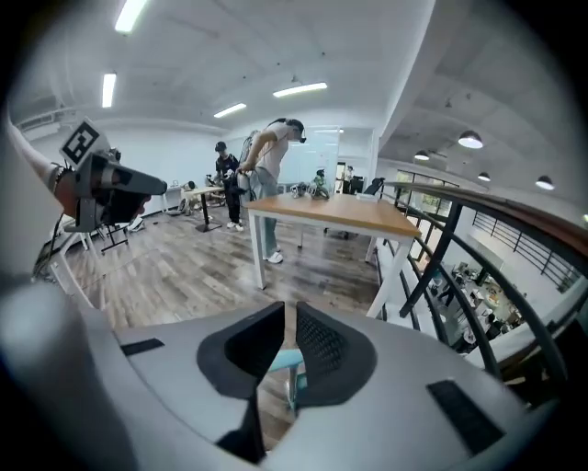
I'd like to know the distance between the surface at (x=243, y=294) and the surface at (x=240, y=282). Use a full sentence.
Taking depth into account, the surface at (x=243, y=294) and the surface at (x=240, y=282) are 167 millimetres apart.
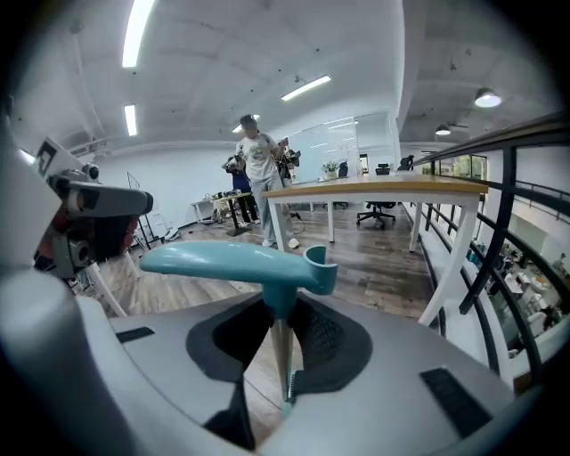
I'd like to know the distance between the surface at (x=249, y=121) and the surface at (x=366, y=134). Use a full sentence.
Taking depth into account, the surface at (x=249, y=121) and the surface at (x=366, y=134) are 5579 millimetres apart.
